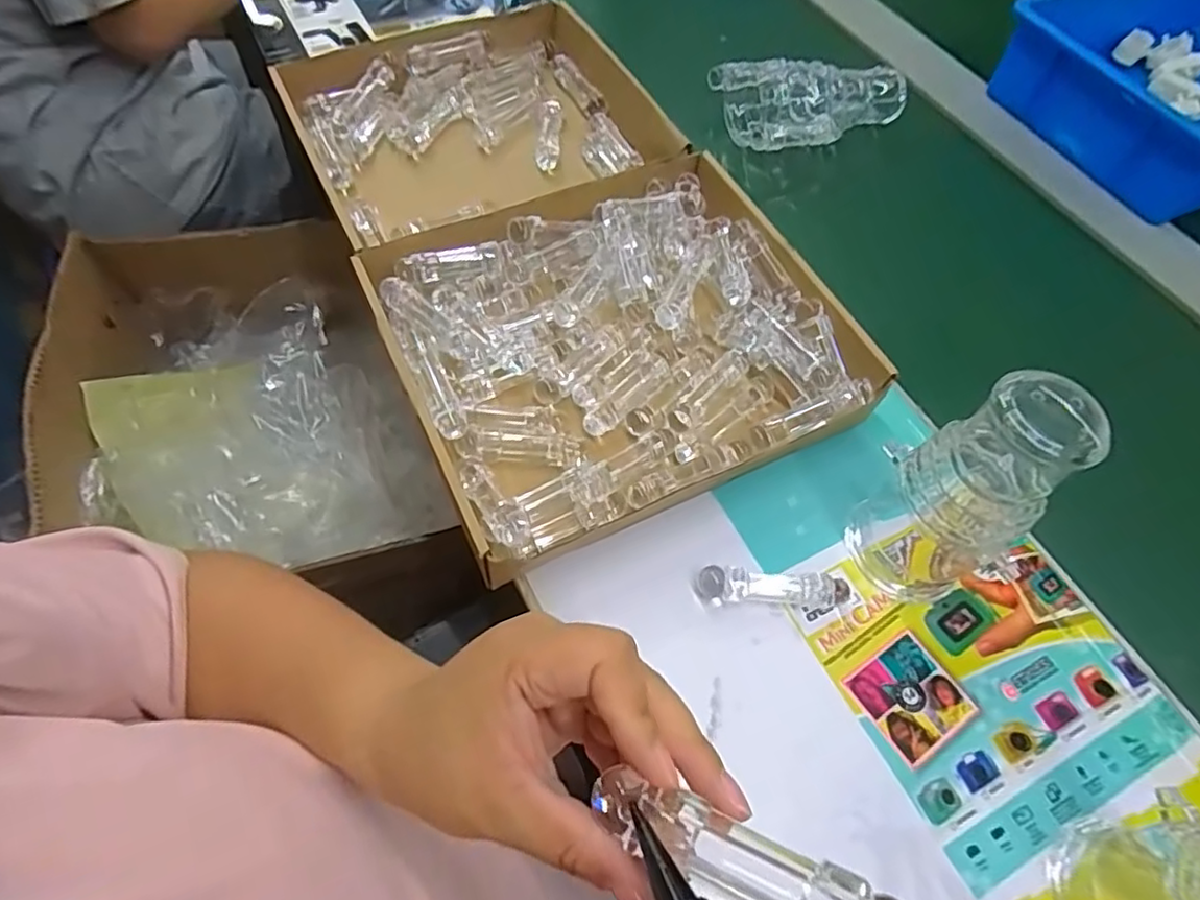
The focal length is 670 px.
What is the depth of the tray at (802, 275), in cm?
50.9
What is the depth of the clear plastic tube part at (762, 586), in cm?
43.6
